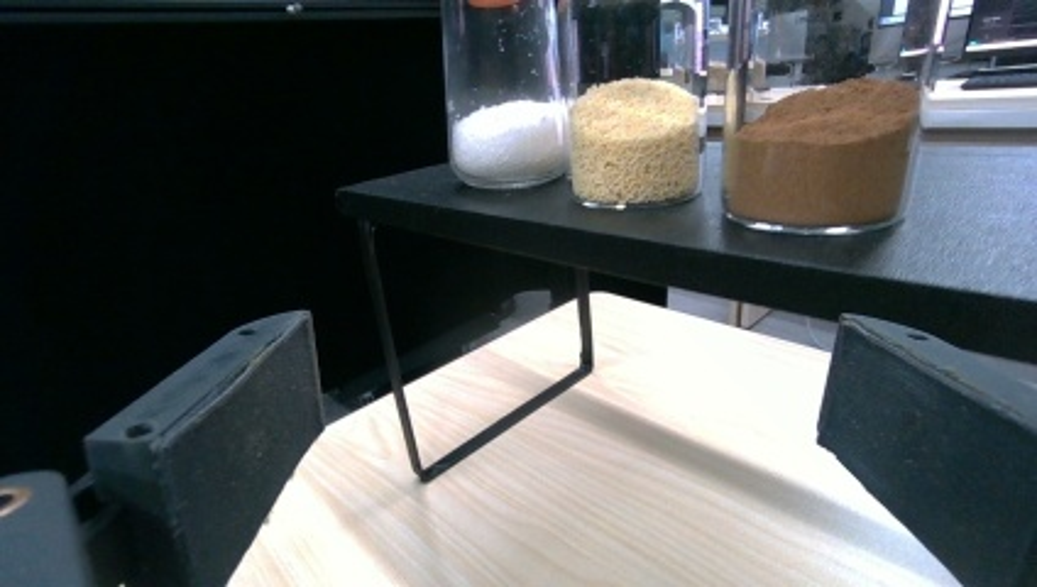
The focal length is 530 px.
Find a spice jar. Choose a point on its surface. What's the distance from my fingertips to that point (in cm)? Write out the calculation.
Where the fingertips would meet: pixel (559, 324), depth ≈ 11.2 cm
Spice jar: pixel (634, 59), depth ≈ 19.7 cm
Forward = object depth - fingertip depth = 19.7 - 11.2 = 8.5 cm
Right of the fingertips ≈ 3.5 cm
Down from the fingertips ≈ -9.3 cm
Straight-line distance = √(forward² + right² + down²) = √(8.5² + 3.5² + (-9.3)²) = 13.1 cm
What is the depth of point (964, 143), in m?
1.254
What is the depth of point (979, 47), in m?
1.451
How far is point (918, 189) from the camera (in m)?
0.204
